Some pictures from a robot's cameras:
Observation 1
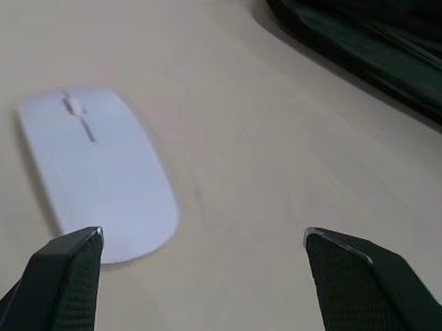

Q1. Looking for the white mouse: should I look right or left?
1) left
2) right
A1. 1

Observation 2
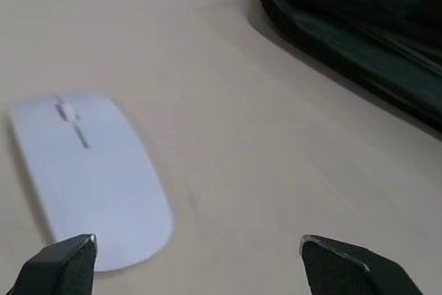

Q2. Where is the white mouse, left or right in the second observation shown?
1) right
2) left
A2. 2

